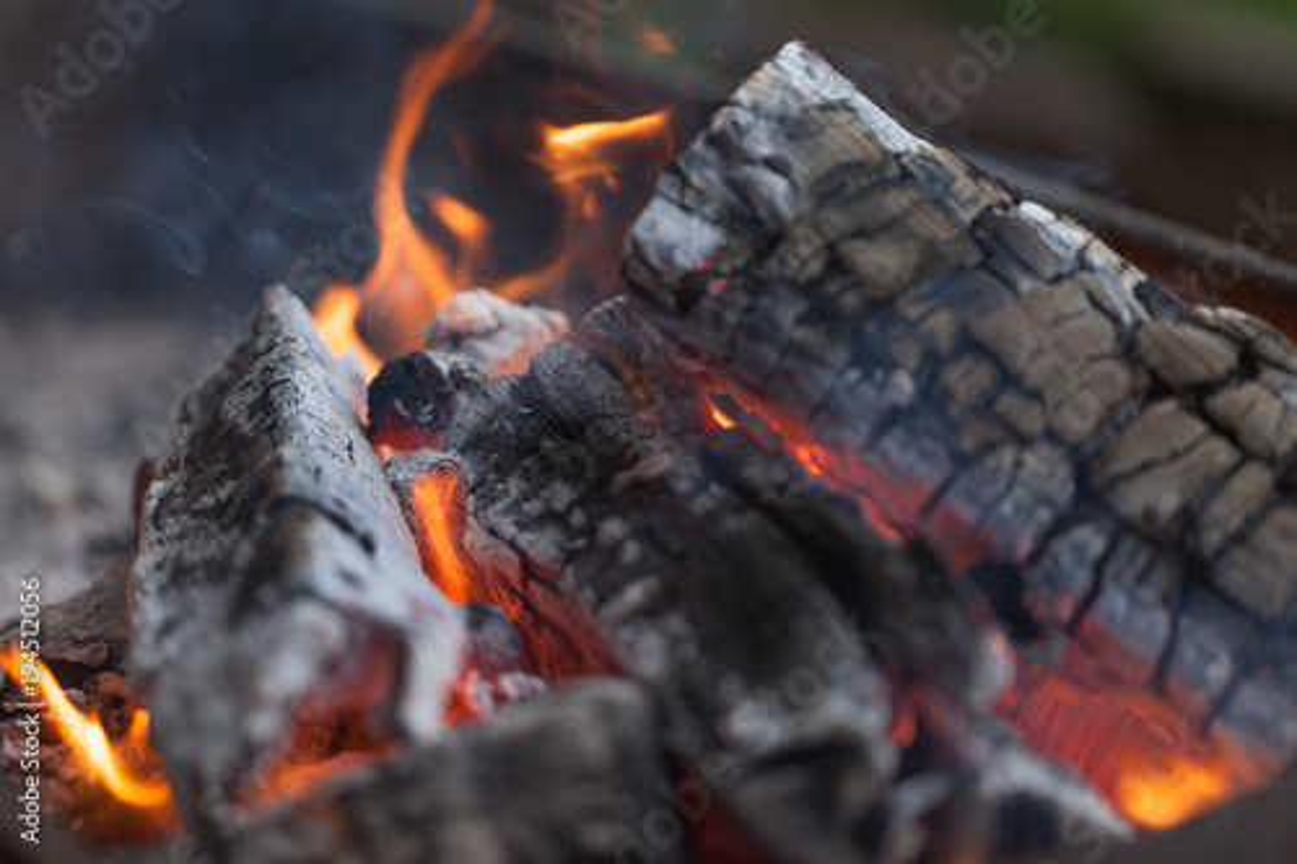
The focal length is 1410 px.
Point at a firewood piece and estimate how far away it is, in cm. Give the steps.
Position in the image: (278, 569)
Edges: (221, 818), (284, 289)
Apparent size = sqrt((284 - 221)**2 + (818 - 289)**2) = 533 px
Actual size ~ 13.0 cm
Distance from the camera = focal length * actual size / apparent size = 1410 * 13.0 / 533 = 34.4 cm
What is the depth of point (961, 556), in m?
0.35
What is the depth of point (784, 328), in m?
0.36
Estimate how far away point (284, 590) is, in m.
0.32
